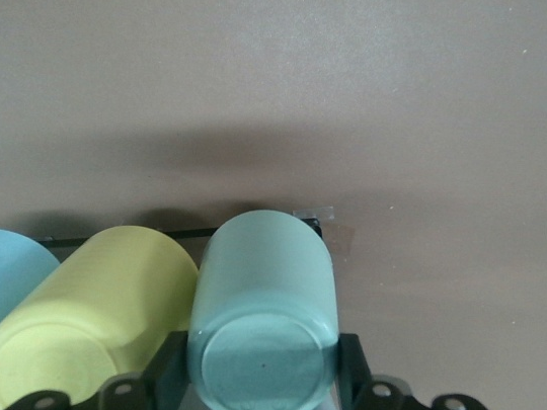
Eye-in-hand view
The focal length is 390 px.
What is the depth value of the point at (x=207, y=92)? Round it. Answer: 11 in
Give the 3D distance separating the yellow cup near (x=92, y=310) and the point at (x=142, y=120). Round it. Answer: 6 in
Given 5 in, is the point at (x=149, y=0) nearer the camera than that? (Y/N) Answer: N
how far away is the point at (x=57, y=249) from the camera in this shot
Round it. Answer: 12 in
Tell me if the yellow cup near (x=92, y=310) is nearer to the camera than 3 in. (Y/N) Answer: N
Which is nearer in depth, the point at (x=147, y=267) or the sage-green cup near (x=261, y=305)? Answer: the sage-green cup near (x=261, y=305)
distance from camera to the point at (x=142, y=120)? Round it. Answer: 11 in
